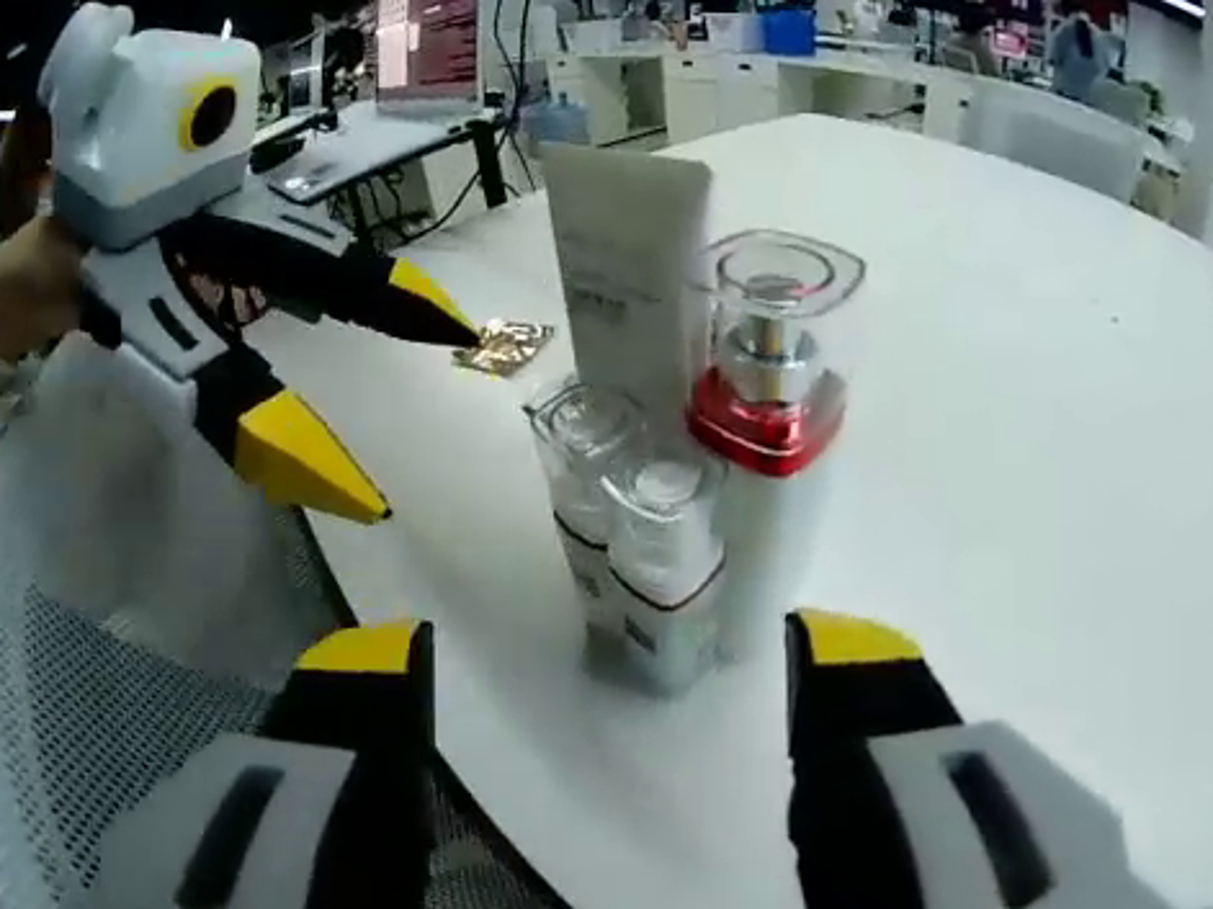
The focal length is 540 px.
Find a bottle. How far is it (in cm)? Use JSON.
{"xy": [766, 400], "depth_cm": 12.8}
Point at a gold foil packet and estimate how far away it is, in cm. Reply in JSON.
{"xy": [508, 343], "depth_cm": 41.1}
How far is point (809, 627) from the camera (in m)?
0.095
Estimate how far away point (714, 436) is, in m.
0.135
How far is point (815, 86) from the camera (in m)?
2.547
